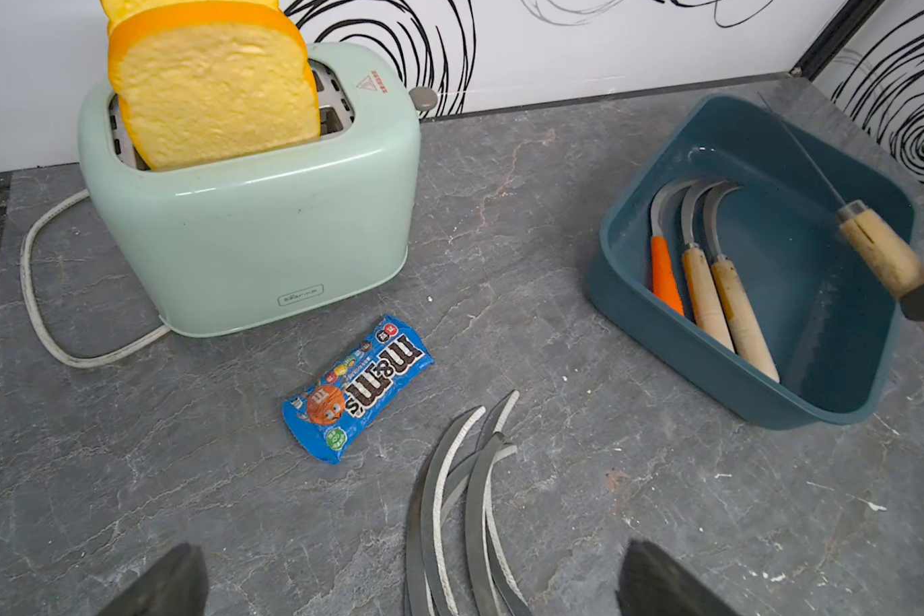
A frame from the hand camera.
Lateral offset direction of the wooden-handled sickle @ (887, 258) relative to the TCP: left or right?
right
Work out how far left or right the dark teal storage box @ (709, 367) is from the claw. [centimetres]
25 centimetres to the right
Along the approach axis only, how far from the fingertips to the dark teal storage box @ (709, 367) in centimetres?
26 centimetres
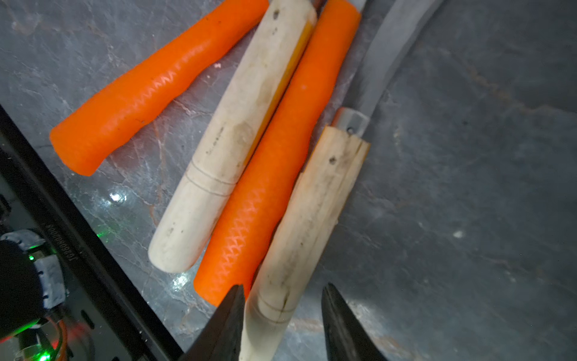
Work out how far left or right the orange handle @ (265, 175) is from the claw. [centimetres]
1 centimetre to the left
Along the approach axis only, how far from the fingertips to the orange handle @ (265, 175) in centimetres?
2 centimetres
